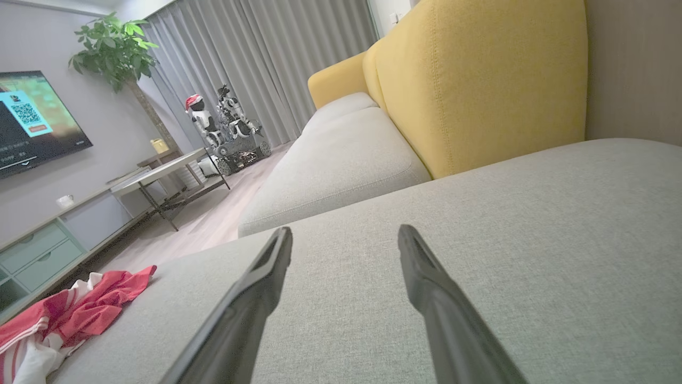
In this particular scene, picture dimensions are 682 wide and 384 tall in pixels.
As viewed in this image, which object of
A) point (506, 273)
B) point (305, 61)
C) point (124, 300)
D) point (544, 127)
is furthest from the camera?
point (305, 61)

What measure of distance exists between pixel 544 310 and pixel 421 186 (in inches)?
11.46

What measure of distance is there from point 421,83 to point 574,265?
46.0 cm

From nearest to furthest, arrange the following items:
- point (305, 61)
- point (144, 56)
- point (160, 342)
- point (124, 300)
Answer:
point (160, 342)
point (124, 300)
point (144, 56)
point (305, 61)

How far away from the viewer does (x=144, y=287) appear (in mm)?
511

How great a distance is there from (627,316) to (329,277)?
0.26m

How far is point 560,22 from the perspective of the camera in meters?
0.43

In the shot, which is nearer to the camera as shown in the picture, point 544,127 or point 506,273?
point 506,273

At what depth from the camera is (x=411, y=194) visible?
446 millimetres

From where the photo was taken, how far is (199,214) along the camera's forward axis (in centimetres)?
226.0

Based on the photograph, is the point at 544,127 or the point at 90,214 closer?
the point at 544,127

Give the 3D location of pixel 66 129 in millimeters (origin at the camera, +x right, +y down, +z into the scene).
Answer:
(-2453, -748, 2221)

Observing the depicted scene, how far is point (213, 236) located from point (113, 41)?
2632 millimetres

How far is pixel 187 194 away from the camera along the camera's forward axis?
298.8 centimetres

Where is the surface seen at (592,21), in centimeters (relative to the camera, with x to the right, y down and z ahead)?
(45.2, -34.6, 43.9)

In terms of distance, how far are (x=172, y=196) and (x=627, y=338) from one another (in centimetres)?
363.2

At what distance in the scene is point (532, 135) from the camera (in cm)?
52.3

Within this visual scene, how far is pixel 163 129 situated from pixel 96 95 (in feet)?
2.25

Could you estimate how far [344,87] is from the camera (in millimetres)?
2701

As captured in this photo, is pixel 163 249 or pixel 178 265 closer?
pixel 178 265

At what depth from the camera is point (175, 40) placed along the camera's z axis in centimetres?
331.8

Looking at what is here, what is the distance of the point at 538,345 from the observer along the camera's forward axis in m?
0.18

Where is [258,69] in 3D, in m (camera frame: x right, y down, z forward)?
(-1.101, -1.923, 3.456)
